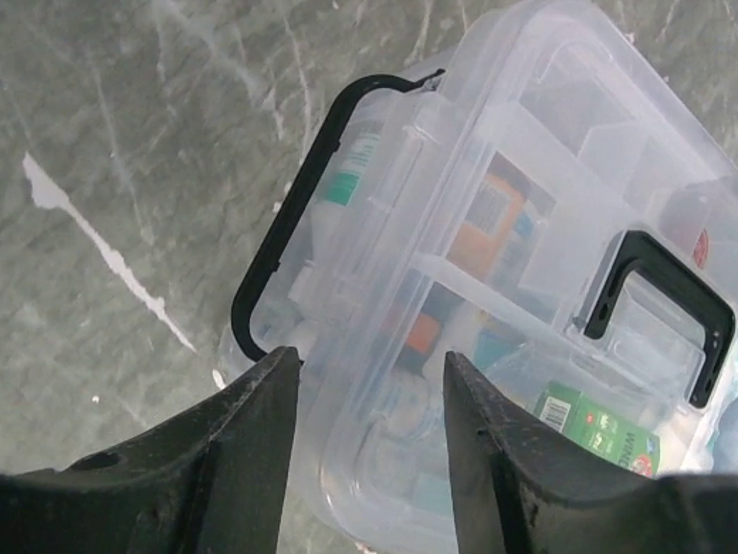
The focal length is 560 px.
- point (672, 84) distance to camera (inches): 14.7
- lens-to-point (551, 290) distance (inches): 6.2
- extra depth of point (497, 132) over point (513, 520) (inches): 2.9
